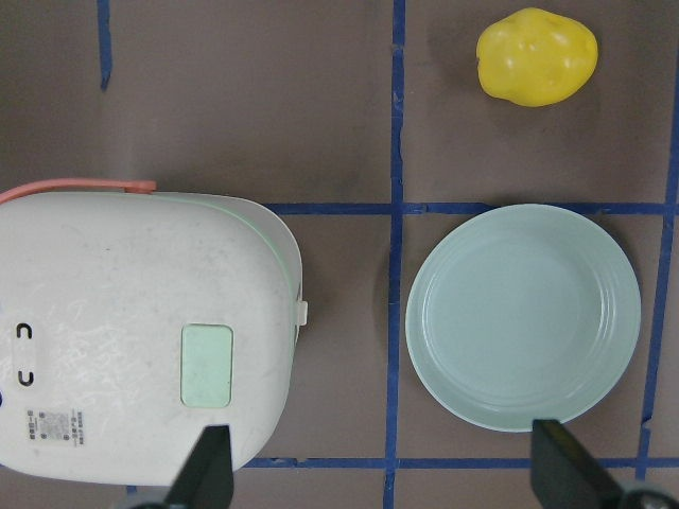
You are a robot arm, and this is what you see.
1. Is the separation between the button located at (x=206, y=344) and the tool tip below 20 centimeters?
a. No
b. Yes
b. Yes
